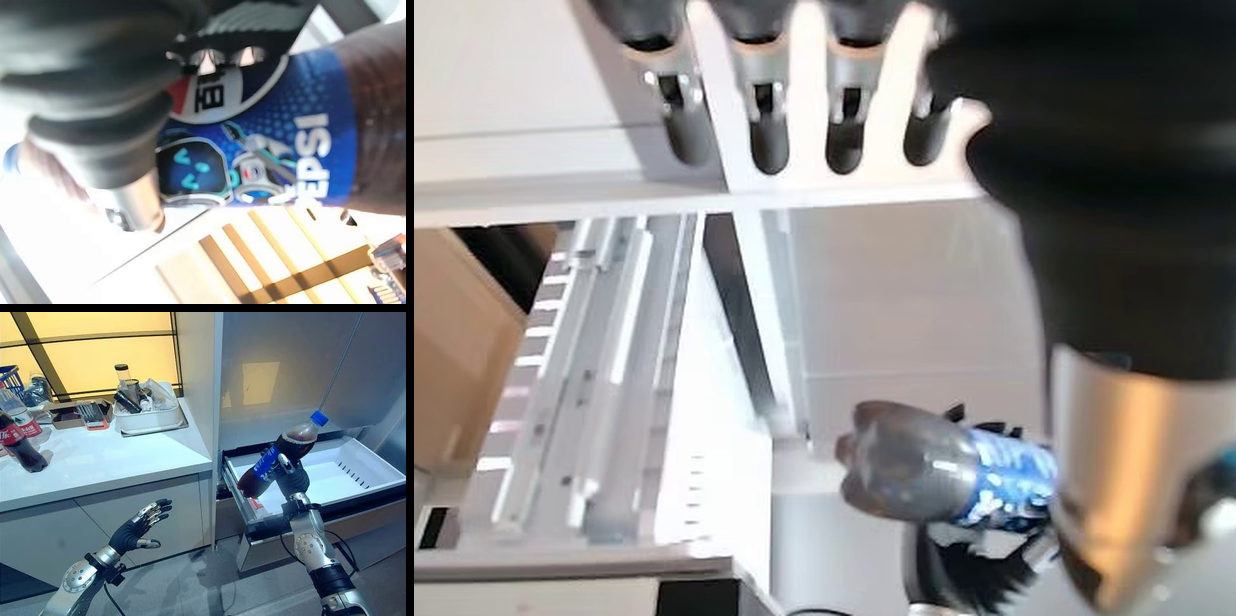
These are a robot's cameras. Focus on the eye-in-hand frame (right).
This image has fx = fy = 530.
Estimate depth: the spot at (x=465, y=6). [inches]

12 in, roughly.

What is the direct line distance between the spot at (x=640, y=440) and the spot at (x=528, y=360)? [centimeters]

Roughly 13 cm.

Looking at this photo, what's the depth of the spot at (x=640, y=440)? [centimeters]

About 37 cm.

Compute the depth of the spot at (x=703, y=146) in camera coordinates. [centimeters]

It's roughly 15 cm from the lens.

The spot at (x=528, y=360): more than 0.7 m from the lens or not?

No

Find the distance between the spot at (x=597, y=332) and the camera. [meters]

About 0.44 m from the camera.

